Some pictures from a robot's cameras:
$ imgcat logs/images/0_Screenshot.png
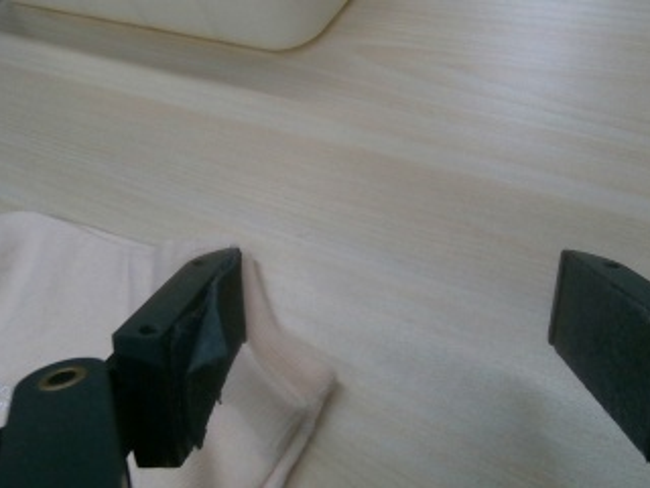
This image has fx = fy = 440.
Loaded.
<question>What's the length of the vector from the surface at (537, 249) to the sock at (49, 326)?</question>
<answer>Close to 18.3 centimetres.</answer>
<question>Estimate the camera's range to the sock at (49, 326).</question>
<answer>Roughly 17.4 centimetres.</answer>
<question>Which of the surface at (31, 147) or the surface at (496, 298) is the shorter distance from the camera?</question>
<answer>Looks like the surface at (496, 298).</answer>
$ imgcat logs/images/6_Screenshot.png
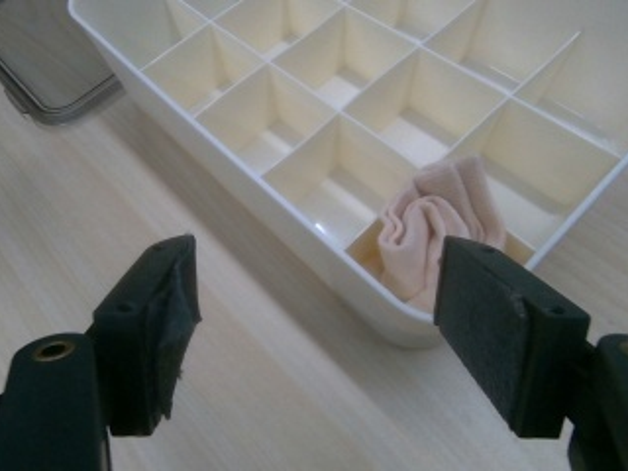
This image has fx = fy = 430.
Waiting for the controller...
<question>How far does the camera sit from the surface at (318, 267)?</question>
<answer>Approximately 21.3 centimetres.</answer>
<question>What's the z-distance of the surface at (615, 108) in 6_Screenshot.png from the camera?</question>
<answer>About 25.0 centimetres from the camera.</answer>
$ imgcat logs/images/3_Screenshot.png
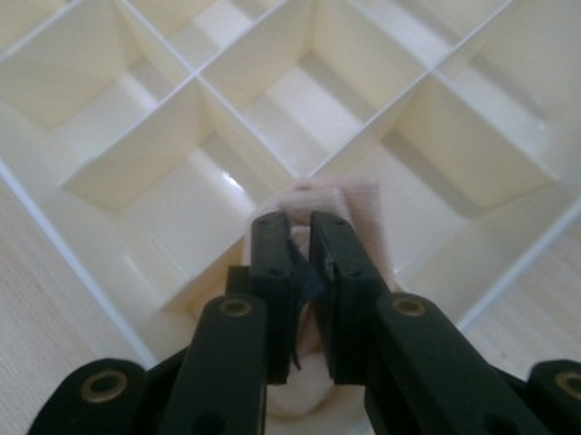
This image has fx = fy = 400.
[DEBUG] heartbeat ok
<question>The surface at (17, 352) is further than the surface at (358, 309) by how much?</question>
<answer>My estimate is 9.1 centimetres.</answer>
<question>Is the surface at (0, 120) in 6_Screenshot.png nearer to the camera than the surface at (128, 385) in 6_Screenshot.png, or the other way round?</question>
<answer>The nearer one is the surface at (128, 385) in 6_Screenshot.png.</answer>
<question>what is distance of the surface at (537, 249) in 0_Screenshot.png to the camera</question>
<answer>Estimated at 14.9 centimetres.</answer>
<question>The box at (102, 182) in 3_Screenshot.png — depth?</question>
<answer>15.1 centimetres, roughly.</answer>
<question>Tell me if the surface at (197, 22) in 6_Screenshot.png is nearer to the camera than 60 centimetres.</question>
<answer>yes</answer>
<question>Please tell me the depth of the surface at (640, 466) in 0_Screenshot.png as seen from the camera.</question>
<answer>Looks like 11.1 centimetres.</answer>
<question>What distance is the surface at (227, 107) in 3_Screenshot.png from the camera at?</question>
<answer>It's roughly 14.0 centimetres from the lens.</answer>
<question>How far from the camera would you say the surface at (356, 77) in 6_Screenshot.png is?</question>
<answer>Roughly 30.0 centimetres.</answer>
